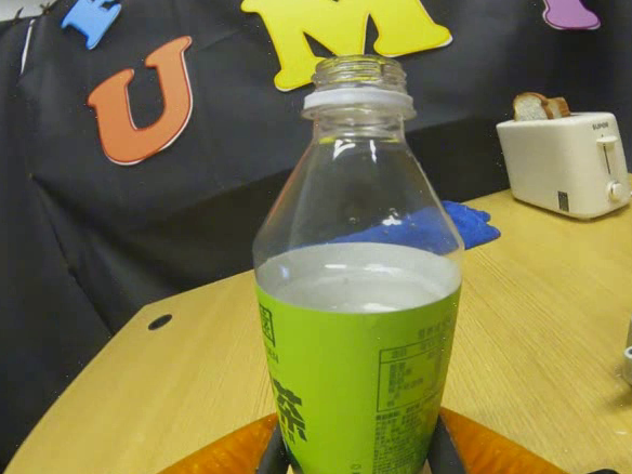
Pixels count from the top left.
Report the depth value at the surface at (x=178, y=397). About 299 mm.
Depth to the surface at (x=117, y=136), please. It's roughly 633 mm from the lens.
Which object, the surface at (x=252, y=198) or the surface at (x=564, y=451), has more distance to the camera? The surface at (x=252, y=198) is deeper.
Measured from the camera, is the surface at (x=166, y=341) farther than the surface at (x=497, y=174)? No.
